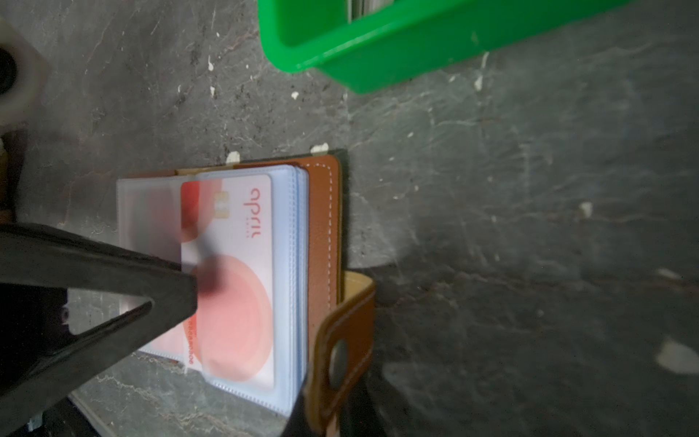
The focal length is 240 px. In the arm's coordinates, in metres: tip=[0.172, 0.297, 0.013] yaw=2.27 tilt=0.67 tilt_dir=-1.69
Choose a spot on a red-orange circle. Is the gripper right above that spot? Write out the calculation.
Red-orange circle: pixel (242, 272)
Spot straight below the gripper: (337, 352)
Offset right in the picture ≈ -0.039 m
Offset up in the picture ≈ 0.029 m
Picture right, in the arm's axes = (cos(yaw), sin(yaw)) = (cos(2.27), sin(2.27)) = (-0.644, 0.765)
Picture up, in the arm's axes = (-sin(yaw), cos(yaw)) = (-0.765, -0.644)
Move = offset right * picture right + offset up * picture up = -0.039 * (-0.644, 0.765) + 0.029 * (-0.765, -0.644) = (0.003, -0.049) m
Goal = tip + move = (0.172, 0.297) + (0.003, -0.049) = (0.175, 0.248) m
Length of the move = sqrt(0.003^2 + (-0.049)^2) = 0.049 m
Lined up (within 0.02 m)? 0.049 >= 0.02, so no
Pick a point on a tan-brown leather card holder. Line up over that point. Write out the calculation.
Tan-brown leather card holder: pixel (321, 235)
Spot straight below the gripper: (337, 352)
Offset right in the picture ≈ -0.002 m
Offset up in the picture ≈ 0.045 m
Picture right, in the arm's axes = (cos(yaw), sin(yaw)) = (cos(2.27), sin(2.27)) = (-0.644, 0.765)
Picture up, in the arm's axes = (-sin(yaw), cos(yaw)) = (-0.765, -0.644)
Move = offset right * picture right + offset up * picture up = -0.002 * (-0.644, 0.765) + 0.045 * (-0.765, -0.644) = (-0.033, -0.031) m
Goal = tip + move = (0.172, 0.297) + (-0.033, -0.031) = (0.139, 0.266) m
Length of the move = sqrt((-0.033)^2 + (-0.031)^2) = 0.045 m
Lined up before the move (within 0.02 m)? 0.045 >= 0.02, so no
